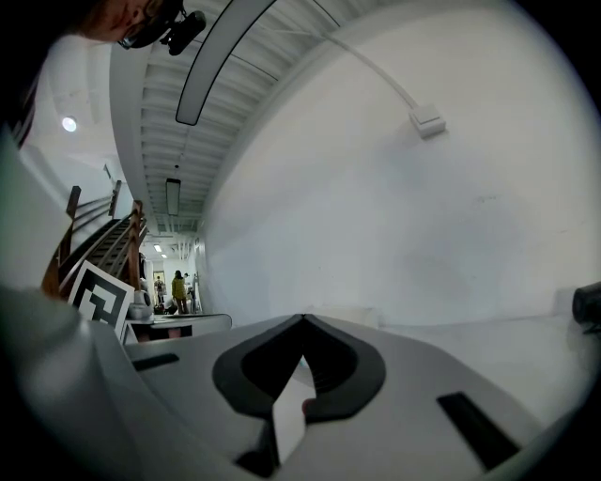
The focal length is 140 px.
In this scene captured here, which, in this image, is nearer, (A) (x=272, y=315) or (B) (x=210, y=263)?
(A) (x=272, y=315)

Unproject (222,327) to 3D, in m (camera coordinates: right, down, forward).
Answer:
(-0.097, 0.102, 0.142)

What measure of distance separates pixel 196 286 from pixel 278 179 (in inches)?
138.48

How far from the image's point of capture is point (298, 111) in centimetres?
66.6

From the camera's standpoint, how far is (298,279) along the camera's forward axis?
662mm

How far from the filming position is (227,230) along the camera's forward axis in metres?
1.354

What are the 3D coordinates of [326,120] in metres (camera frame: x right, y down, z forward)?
(0.108, -0.566, 0.540)

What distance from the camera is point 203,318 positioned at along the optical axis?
125 millimetres

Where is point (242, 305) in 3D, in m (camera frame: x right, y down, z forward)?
(-0.526, 0.554, 1.123)

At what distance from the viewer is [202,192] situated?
2.254 meters

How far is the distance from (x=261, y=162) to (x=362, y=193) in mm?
789

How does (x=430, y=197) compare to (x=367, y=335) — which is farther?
(x=430, y=197)

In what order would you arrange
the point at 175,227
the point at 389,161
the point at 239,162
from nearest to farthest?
the point at 389,161, the point at 239,162, the point at 175,227

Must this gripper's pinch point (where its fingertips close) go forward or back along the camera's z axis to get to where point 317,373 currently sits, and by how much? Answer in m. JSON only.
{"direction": "back", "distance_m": 0.026}

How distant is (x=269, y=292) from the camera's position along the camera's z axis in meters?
0.835

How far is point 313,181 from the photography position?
598mm

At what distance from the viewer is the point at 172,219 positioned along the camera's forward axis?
2.486 m

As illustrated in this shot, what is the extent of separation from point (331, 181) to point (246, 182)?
32.12 inches

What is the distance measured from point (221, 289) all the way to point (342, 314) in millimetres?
1679

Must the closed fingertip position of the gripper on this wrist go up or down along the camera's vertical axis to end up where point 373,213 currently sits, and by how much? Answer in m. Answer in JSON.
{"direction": "up", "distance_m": 0.145}

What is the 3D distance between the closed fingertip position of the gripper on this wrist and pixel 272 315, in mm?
833

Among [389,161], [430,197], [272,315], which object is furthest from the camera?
[272,315]

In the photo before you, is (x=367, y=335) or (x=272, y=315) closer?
(x=367, y=335)

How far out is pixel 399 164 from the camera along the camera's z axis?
361 millimetres

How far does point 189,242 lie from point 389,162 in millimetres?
4823

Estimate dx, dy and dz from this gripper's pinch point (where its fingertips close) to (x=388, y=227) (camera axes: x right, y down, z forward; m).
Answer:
(0.268, -0.097, 0.291)

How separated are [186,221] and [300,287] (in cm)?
362.4
